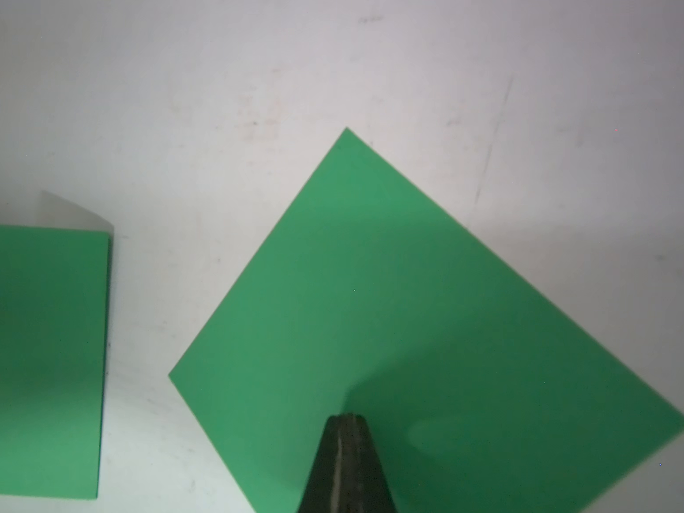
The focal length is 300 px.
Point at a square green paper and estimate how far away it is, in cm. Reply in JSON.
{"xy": [38, 271], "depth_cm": 13.5}
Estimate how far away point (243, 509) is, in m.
0.11
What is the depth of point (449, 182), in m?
0.09
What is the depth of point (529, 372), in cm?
8.5
